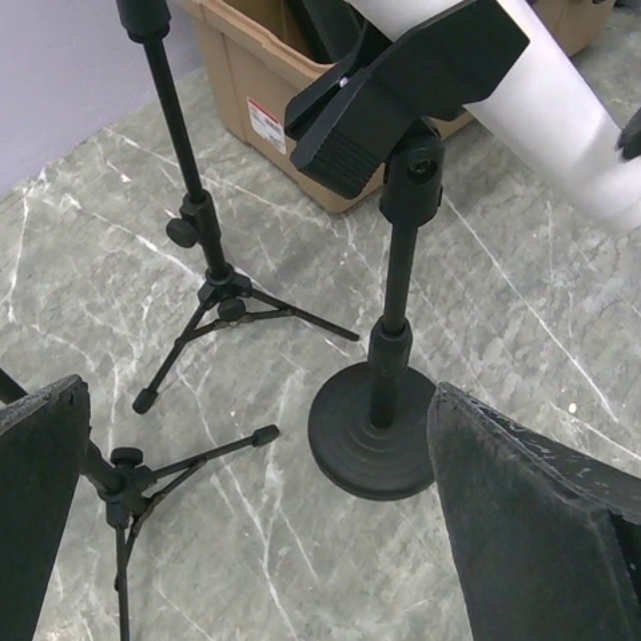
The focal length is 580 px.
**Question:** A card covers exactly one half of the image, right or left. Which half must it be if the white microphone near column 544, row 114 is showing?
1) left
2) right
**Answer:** 1) left

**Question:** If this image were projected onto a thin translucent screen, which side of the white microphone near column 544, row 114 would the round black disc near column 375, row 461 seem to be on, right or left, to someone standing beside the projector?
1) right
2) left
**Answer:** 2) left

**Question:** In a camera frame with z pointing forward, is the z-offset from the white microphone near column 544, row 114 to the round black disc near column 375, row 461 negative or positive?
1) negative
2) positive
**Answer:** 2) positive

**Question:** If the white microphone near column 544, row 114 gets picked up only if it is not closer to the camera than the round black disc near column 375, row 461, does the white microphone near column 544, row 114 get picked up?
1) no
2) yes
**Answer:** 1) no

